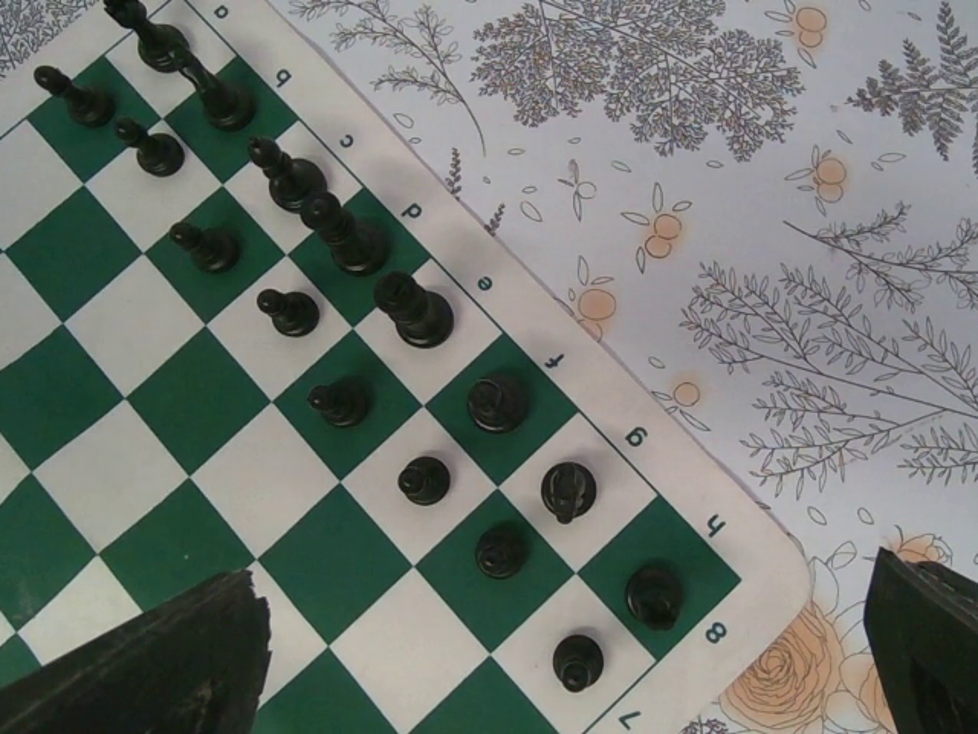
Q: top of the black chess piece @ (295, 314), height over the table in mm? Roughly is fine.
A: 20
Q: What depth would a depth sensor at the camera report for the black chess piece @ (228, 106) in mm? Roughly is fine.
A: 233
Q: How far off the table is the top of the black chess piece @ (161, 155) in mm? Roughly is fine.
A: 20
